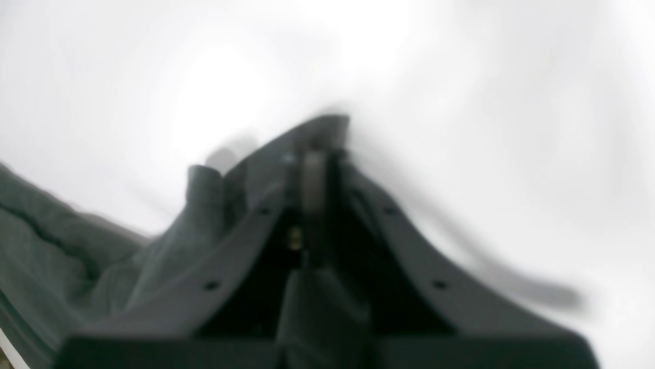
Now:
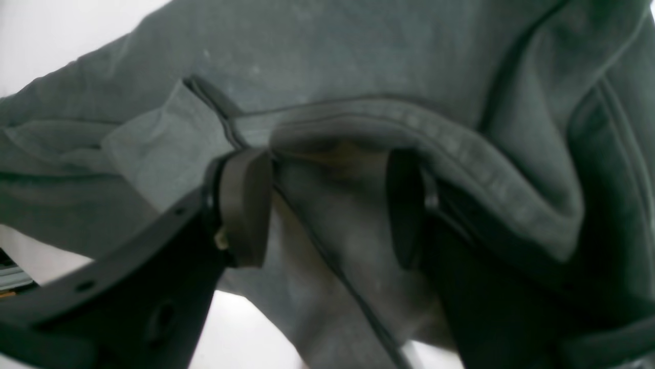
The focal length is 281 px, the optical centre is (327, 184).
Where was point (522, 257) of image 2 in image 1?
on the gripper
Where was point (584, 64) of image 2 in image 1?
out of view
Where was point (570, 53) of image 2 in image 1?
out of view
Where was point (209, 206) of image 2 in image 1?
on the gripper
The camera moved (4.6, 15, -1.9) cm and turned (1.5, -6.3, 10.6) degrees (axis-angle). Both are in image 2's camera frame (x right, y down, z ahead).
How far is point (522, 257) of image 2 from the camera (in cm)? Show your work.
Match in image 1: it moves with the camera, so can't triangulate
Depth by eye ≈ 6.0 cm
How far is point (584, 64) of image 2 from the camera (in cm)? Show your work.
Match in image 1: out of view, so can't triangulate
Depth by eye ≈ 7.9 cm
